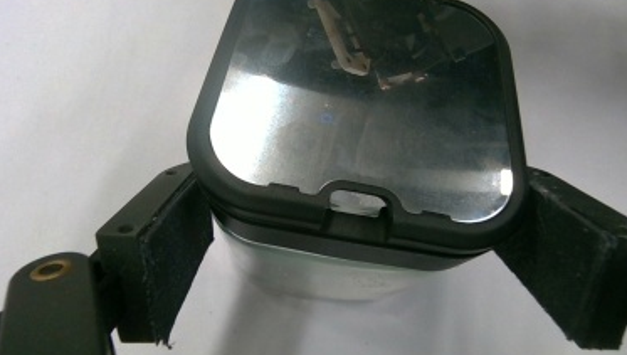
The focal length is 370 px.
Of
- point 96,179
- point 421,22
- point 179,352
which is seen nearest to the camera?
point 421,22

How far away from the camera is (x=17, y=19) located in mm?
194

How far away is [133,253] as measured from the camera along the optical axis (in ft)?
0.212

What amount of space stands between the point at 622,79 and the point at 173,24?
26.6 centimetres

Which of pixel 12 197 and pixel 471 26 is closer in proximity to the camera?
pixel 471 26

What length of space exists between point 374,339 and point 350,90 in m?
0.107

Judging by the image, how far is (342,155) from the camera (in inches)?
2.84

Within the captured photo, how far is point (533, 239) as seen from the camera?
0.263ft

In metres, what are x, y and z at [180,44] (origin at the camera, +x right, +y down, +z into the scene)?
(-0.072, -0.072, 0.197)

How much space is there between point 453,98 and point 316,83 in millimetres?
31

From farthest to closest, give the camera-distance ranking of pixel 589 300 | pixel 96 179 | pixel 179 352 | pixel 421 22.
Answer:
pixel 96 179
pixel 179 352
pixel 421 22
pixel 589 300

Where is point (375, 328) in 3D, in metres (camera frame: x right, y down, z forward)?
(0.025, 0.061, 0.146)

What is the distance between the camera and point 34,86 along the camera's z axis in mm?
178

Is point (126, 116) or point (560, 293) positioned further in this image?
point (126, 116)

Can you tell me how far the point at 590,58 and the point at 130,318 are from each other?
0.275 m

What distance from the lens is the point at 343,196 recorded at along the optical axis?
6.9 centimetres

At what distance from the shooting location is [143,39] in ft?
0.644

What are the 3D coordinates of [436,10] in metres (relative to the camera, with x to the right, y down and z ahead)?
(0.031, -0.042, 0.091)

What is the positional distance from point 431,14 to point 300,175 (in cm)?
5.5

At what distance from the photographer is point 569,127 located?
0.655 ft

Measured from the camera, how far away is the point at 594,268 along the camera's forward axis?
6.6 cm

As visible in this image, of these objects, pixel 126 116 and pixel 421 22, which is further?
pixel 126 116

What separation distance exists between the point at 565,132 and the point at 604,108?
3.4cm
